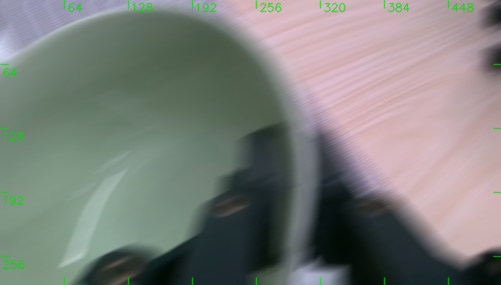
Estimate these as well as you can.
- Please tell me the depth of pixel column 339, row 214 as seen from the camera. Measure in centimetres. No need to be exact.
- The image puts pixel column 339, row 214 at a depth of 7 centimetres.
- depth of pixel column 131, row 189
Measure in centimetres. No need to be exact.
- Seen from the camera, pixel column 131, row 189 lies at a depth of 16 centimetres.
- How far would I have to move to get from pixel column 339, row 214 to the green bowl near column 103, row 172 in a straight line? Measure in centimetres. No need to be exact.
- The actual distance between pixel column 339, row 214 and the green bowl near column 103, row 172 is close to 13 centimetres.
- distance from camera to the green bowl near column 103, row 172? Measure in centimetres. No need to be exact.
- From where the picture was taken, the green bowl near column 103, row 172 is about 16 centimetres away.
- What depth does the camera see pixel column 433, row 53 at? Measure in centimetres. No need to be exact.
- The estimated depth of pixel column 433, row 53 from the camera is 29 centimetres.
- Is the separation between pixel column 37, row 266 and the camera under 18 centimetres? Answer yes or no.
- yes
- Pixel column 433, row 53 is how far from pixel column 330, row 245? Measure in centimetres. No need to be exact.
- Measured in 3D, the distance from pixel column 330, row 245 to pixel column 433, row 53 is 28 centimetres.
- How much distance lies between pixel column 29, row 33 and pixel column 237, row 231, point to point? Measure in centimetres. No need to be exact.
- The Euclidean distance from pixel column 29, row 33 to pixel column 237, row 231 measures 22 centimetres.
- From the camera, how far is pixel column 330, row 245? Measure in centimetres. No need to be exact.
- Pixel column 330, row 245 appears at a camera distance of 8 centimetres.
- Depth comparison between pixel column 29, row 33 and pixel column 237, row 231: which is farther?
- Between pixel column 29, row 33 and pixel column 237, row 231, the one lying at greater depth is pixel column 29, row 33.
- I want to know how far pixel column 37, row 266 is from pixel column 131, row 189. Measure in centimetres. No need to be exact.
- The distance separating pixel column 37, row 266 and pixel column 131, row 189 is roughly 5 centimetres.
